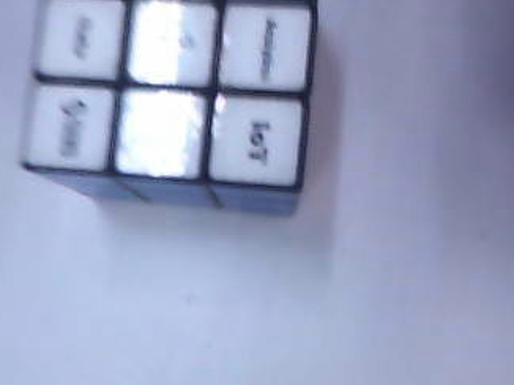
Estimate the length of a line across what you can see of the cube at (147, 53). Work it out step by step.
True size: about 5.7 cm
Edge pixels: (37, 45), (310, 65)
Apparent size = sqrt((310 - 37)^2 + (65 - 45)^2) = 274 px
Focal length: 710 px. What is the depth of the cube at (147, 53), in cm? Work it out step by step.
Distance = focal length * true size / apparent size = 710 * 5.7 / 274 = 14.8 cm
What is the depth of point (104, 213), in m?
0.202
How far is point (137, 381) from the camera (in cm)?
19.4
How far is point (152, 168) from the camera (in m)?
0.144
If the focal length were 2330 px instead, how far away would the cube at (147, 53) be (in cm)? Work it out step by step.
Distance = focal length * true size / apparent size = 2330 * 5.7 / 274 = 48.5 cm
